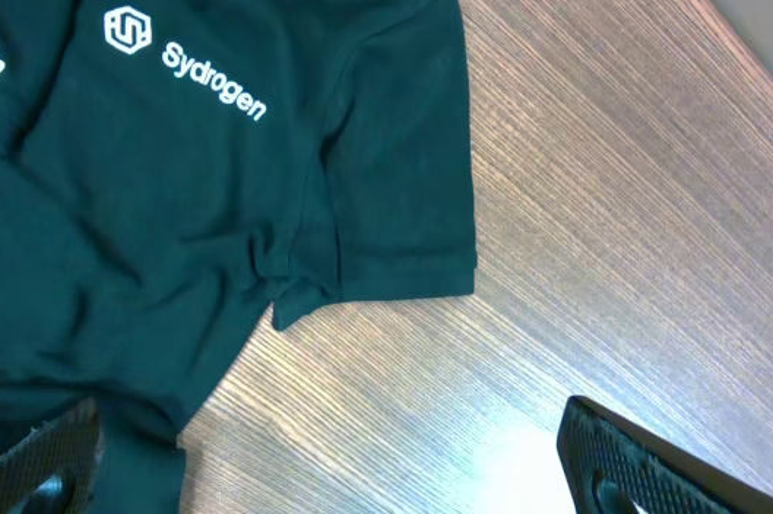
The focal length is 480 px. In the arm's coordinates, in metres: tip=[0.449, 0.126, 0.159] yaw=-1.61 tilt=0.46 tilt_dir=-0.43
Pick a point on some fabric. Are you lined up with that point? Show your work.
Fabric: at (165, 156)
Going straight down, the gripper lands at: (278, 309)
Offset right in the picture ≈ -0.057 m
Offset up in the picture ≈ 0.077 m
Picture right, in the arm's axes = (cos(yaw), sin(yaw)) = (cos(-1.61), sin(-1.61)) = (-0.039, -0.999)
Picture up, in the arm's axes = (-sin(yaw), cos(yaw)) = (0.999, -0.039)
Move = offset right · picture right + offset up · picture up = -0.057 · (-0.039, -0.999) + 0.077 · (0.999, -0.039) = (0.079, 0.054) m
Goal = tip + move = (0.449, 0.126) + (0.079, 0.054) = (0.528, 0.180) m
Length of the move = √(0.079² + 0.054²) = 0.096 m
Lined up (within 0.02 m)? 0.096 ≥ 0.02, so no
